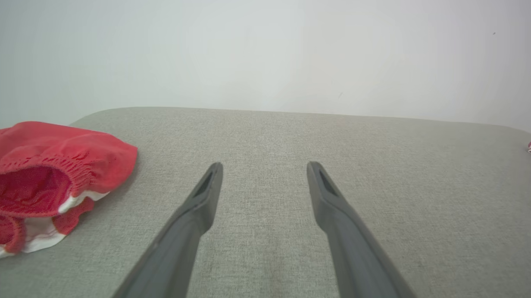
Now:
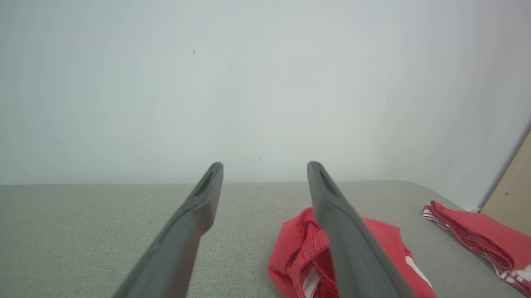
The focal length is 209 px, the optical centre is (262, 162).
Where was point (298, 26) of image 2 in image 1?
out of view
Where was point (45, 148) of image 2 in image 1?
[161, 83]
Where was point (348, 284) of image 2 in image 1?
on the gripper
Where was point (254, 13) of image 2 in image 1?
out of view
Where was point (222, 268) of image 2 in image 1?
[331, 160]
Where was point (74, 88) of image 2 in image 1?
[184, 26]
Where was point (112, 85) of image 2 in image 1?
[214, 21]
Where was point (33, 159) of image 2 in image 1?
[153, 93]
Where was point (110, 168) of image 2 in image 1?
[209, 102]
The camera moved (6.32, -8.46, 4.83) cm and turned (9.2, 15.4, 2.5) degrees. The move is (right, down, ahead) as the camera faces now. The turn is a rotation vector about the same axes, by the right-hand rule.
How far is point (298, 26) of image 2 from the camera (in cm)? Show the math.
Match in image 1: out of view, so can't triangulate
Depth by eye: about 49.7 cm
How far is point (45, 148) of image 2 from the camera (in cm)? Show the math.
Match in image 1: (161, 83)
Lens distortion: too large to triangulate
Depth by eye: about 44.8 cm
